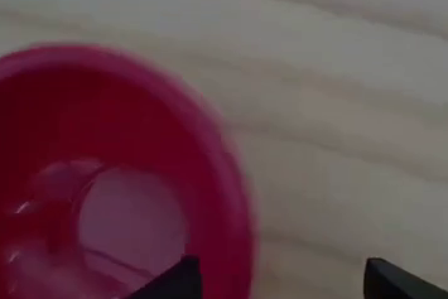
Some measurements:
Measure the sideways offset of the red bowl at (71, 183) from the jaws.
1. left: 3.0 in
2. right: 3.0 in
1
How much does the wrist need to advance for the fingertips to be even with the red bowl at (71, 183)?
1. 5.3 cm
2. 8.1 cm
1
